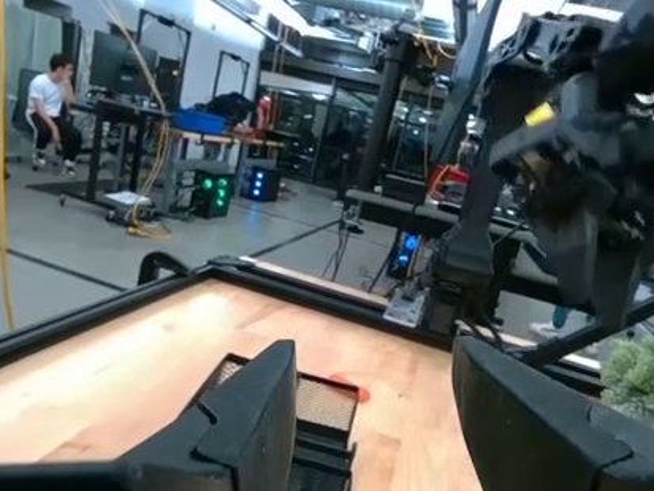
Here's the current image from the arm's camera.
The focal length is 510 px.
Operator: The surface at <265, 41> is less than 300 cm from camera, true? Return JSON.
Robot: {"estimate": false}
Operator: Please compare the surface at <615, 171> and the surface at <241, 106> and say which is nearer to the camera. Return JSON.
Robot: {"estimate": "surface at <615, 171>"}
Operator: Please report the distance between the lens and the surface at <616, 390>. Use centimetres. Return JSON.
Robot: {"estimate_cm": 54.2}
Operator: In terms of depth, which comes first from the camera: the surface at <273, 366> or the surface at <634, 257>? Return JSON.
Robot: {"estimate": "surface at <273, 366>"}
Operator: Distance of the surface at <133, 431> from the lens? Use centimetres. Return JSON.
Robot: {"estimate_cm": 39.6}
